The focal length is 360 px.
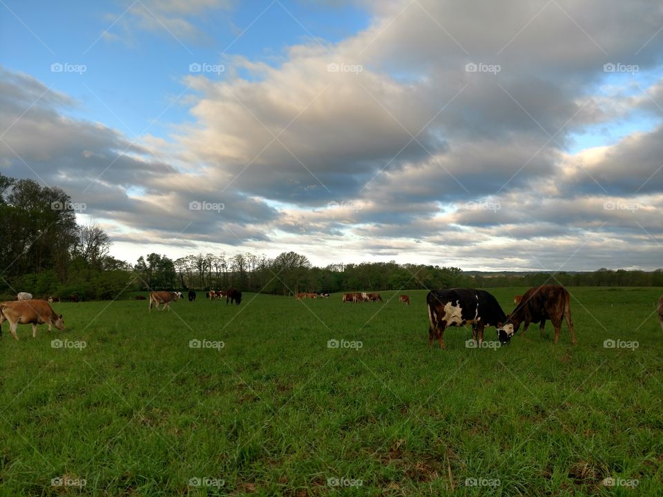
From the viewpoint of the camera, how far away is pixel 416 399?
629 centimetres

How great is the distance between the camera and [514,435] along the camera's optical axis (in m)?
5.08

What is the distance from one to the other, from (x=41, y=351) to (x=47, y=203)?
5242 centimetres

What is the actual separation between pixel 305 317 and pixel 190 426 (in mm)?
16226

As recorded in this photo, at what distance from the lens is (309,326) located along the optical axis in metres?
16.4

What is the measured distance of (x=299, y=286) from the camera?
3007 inches

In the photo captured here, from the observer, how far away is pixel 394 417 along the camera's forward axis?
5594 mm

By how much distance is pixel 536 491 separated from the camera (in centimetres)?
396

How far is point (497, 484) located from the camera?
3973mm

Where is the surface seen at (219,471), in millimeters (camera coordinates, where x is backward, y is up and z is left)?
(-4234, -2665, 1330)

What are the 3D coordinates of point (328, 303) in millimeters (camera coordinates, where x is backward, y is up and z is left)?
(-39438, -6099, 345)

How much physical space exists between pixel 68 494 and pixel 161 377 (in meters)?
4.05

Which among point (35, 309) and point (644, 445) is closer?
point (644, 445)

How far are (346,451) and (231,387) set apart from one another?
11.2 ft

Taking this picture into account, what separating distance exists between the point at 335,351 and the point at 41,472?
7.33 metres

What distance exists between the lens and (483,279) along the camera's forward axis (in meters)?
75.5

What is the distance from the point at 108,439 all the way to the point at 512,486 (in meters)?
5.30

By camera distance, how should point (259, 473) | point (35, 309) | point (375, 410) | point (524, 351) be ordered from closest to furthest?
point (259, 473) → point (375, 410) → point (524, 351) → point (35, 309)

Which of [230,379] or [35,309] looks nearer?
[230,379]

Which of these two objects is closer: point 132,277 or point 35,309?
point 35,309

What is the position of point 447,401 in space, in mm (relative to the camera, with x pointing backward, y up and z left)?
(-6102, -2629, -2000)

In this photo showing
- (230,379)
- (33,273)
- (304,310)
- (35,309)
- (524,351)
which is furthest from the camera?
(33,273)

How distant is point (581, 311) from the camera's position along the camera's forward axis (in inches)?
1107
